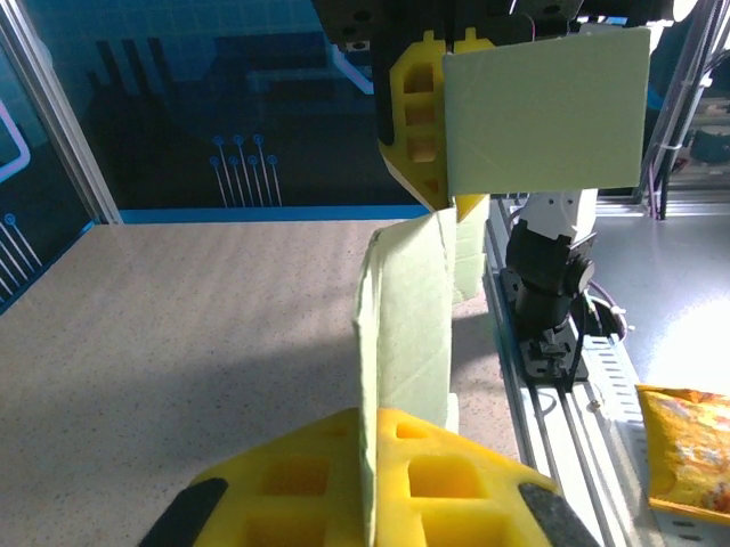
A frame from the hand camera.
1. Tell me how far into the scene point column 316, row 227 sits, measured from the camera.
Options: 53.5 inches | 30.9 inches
30.9 inches
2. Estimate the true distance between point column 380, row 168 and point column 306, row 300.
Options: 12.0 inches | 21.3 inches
12.0 inches
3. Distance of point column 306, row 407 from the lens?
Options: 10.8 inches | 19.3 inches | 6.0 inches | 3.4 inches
19.3 inches
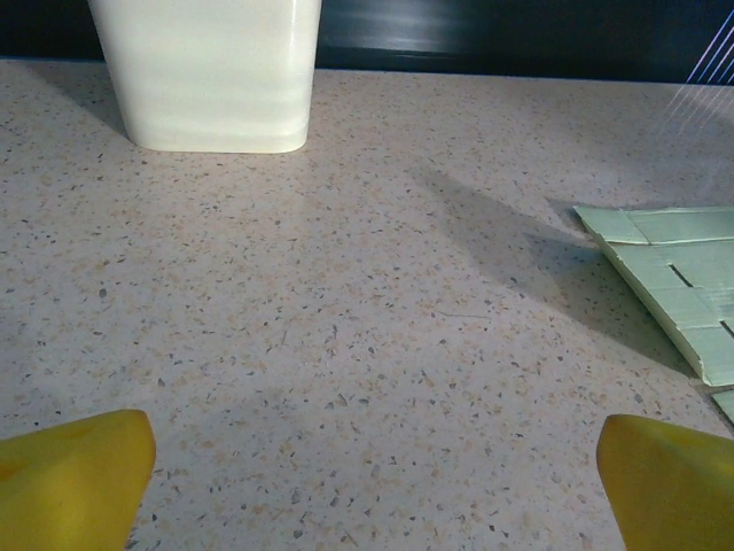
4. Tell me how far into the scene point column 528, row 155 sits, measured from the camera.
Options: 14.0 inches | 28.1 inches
14.0 inches
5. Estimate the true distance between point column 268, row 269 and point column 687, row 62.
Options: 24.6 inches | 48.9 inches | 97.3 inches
24.6 inches
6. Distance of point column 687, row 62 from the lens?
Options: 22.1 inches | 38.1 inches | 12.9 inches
22.1 inches
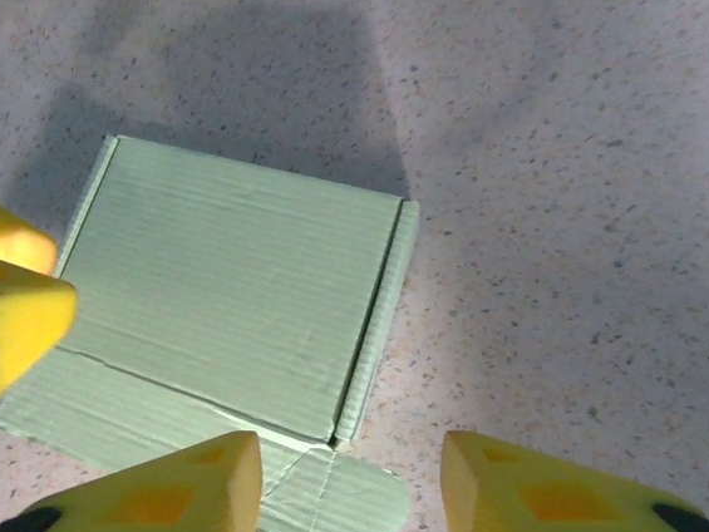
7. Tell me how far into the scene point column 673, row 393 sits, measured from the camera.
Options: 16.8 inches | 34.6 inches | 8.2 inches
8.2 inches
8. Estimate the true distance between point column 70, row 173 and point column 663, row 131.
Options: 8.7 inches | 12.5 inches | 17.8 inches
12.5 inches
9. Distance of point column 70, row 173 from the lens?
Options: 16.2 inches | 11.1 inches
11.1 inches
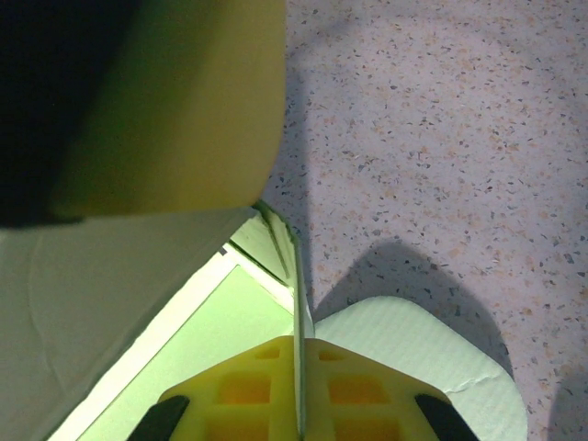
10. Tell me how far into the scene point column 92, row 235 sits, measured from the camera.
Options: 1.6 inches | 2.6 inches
2.6 inches
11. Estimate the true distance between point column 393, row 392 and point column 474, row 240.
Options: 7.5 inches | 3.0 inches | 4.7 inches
4.7 inches
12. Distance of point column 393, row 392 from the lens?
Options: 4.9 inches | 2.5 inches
2.5 inches
